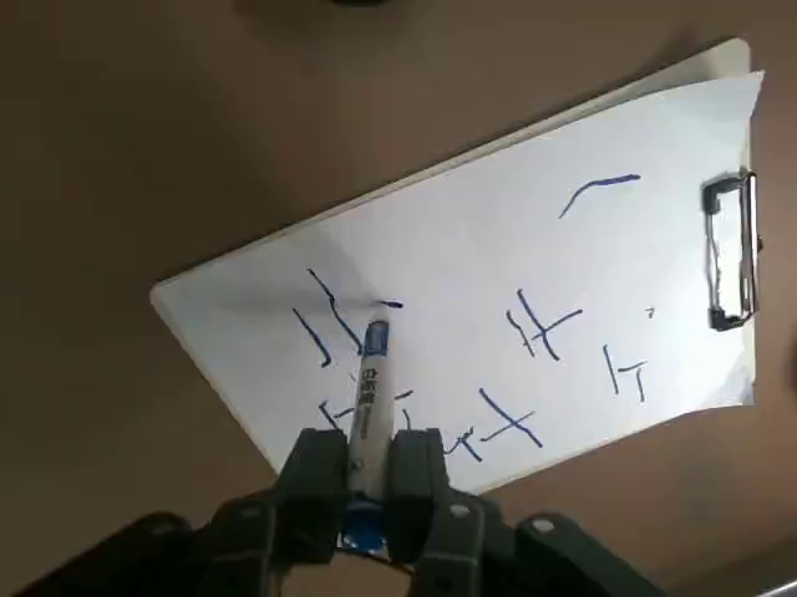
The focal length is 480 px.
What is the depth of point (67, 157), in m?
0.202
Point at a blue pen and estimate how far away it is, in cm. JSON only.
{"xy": [371, 403], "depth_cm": 15.5}
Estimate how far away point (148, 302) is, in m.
0.236
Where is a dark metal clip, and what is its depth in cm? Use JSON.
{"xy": [734, 249], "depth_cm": 26.7}
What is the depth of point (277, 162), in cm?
21.6
